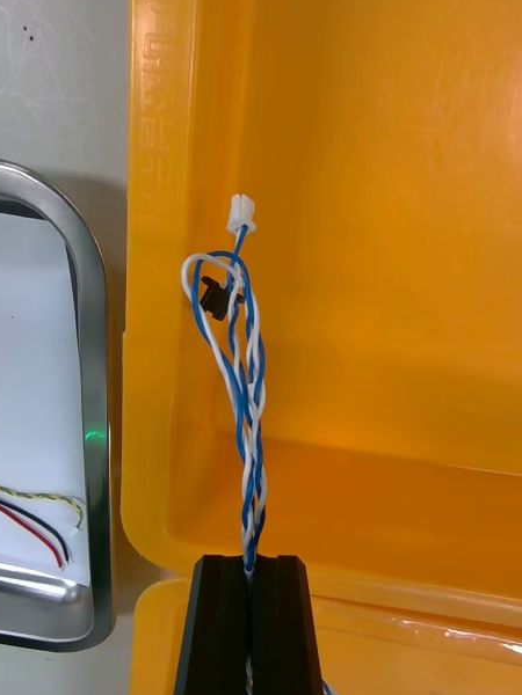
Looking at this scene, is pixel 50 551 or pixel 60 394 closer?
pixel 60 394

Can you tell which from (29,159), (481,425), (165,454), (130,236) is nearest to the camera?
(130,236)

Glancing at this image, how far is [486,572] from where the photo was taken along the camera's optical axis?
167 mm

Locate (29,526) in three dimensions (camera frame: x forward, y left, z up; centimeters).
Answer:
(25.4, 13.1, -10.1)

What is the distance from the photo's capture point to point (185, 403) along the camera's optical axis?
5.92 inches

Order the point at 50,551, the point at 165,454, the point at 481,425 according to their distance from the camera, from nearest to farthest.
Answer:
1. the point at 165,454
2. the point at 481,425
3. the point at 50,551

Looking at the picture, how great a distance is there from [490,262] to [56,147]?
17.3 cm

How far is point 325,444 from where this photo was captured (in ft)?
0.700

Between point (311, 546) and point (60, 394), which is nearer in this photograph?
point (311, 546)

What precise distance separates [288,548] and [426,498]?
69 mm

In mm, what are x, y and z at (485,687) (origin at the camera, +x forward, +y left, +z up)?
(277, -136, -206)

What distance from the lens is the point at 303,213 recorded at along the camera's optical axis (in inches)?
6.89

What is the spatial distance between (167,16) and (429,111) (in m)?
0.099

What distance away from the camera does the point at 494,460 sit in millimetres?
210

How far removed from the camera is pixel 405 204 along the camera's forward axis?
17.1cm

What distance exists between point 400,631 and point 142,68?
0.654 ft

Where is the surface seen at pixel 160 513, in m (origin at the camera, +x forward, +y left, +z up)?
(0.156, 0.034, -0.057)

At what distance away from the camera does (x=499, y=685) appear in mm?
275

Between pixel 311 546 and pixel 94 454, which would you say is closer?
pixel 311 546

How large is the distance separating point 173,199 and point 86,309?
71 millimetres

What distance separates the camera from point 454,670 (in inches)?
10.76

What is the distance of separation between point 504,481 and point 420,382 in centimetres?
6.4

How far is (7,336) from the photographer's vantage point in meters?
0.205
